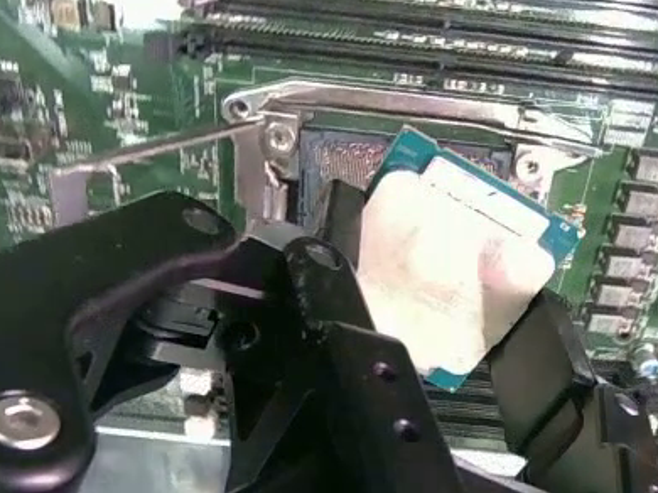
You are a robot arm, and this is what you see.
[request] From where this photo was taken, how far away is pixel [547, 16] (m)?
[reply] 0.171
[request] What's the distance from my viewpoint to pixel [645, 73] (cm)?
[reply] 17.3
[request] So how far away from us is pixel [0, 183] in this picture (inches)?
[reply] 8.4
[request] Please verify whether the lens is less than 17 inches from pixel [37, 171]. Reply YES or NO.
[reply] YES
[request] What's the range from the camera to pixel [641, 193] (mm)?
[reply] 183
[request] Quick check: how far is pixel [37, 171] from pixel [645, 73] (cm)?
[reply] 17.6
